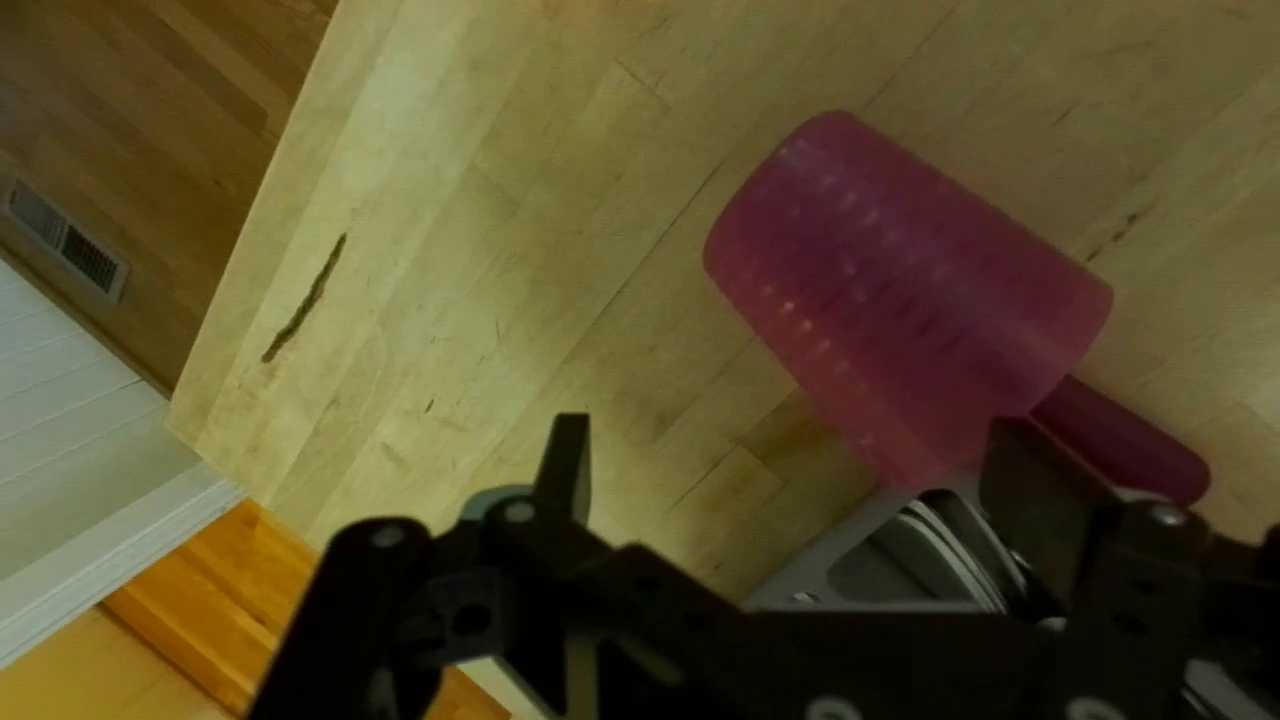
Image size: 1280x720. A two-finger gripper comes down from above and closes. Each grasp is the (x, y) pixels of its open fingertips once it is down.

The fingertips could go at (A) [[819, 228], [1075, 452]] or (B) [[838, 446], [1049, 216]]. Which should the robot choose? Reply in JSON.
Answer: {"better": "B", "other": "slips"}

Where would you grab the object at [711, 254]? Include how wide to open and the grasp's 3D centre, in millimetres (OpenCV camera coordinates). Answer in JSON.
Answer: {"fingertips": [[815, 447], [1059, 195]], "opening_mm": 89, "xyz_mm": [72, -7, 189]}

